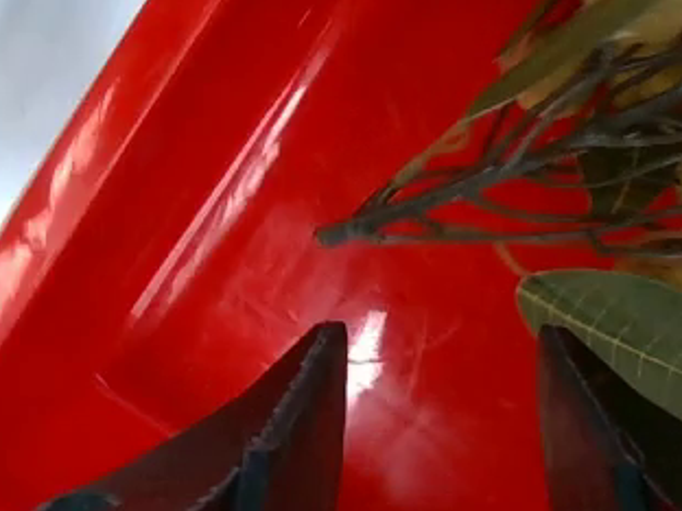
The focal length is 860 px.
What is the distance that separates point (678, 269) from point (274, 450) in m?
0.135

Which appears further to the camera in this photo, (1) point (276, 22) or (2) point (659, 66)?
(1) point (276, 22)

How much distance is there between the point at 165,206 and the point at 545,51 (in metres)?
0.113

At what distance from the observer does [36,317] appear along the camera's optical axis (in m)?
0.193

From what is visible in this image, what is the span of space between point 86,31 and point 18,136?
3.6 cm

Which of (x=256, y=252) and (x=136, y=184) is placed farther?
(x=256, y=252)

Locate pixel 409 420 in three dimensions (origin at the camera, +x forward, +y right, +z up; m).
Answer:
(0.254, 0.021, -0.049)

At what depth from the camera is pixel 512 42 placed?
223 millimetres

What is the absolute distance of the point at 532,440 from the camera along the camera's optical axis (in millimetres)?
252

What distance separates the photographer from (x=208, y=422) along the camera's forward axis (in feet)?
0.336

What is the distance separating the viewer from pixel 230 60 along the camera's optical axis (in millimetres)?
198

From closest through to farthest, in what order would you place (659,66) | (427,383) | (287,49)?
(659,66), (287,49), (427,383)

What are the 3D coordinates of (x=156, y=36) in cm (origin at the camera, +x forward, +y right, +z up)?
(16.8, -3.5, 4.2)

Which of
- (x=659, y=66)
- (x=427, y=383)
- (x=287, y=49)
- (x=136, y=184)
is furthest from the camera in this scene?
(x=427, y=383)

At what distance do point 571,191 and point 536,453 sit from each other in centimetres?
8.1

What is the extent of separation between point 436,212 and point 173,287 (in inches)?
3.08

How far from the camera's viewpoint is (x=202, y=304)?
0.253m

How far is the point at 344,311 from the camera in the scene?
250mm

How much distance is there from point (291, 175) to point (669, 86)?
109 mm

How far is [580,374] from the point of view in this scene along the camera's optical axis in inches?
4.46

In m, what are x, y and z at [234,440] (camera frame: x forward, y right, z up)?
(0.096, -0.011, -0.020)

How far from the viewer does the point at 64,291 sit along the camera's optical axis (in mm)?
202
